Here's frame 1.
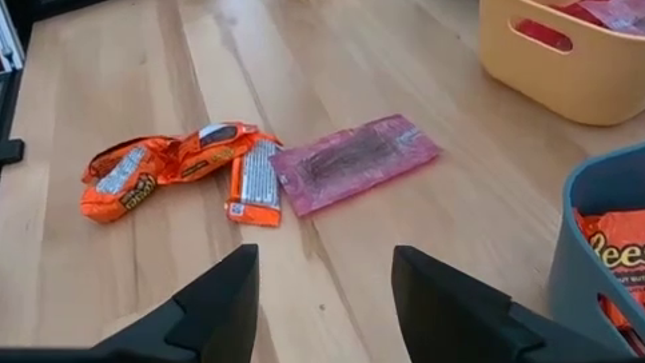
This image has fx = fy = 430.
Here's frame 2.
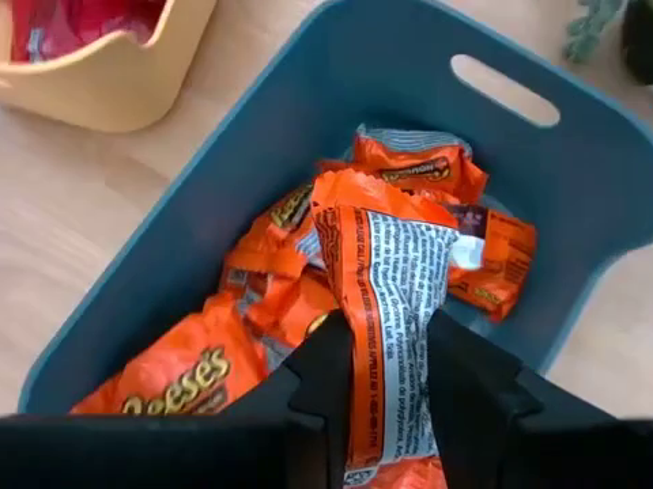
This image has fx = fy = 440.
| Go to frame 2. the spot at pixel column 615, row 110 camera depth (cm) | 14.4 |
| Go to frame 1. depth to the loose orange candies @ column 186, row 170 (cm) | 30.7 |
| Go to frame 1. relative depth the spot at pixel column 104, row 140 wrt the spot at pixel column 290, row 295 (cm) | 11.2 |
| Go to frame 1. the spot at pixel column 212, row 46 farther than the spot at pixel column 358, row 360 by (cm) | 22.0 |
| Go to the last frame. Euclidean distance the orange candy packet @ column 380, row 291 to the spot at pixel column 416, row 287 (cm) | 1.0 |
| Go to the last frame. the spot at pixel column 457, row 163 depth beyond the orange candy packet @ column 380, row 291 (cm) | 10.0 |
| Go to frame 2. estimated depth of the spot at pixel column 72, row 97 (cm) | 18.4 |
